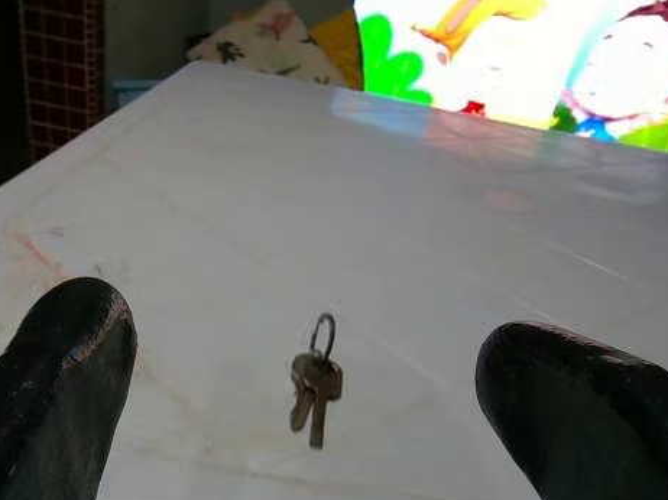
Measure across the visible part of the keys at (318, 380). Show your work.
True size ~ 2.5 cm
Edge pixels: (290, 379), (341, 381)
Size in pixels = sqrt((341 - 290)**2 + (381 - 379)**2) = 51 px
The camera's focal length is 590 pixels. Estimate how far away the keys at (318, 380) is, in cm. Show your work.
Depth = focal length * true size / size in pixels = 590 * 2.5 / 51 = 28.9 cm
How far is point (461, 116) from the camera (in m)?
0.915
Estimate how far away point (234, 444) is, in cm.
24.2
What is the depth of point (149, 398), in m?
0.257
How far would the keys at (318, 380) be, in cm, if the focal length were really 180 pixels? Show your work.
Depth = focal length * true size / size in pixels = 180 * 2.5 / 51 = 8.8 cm
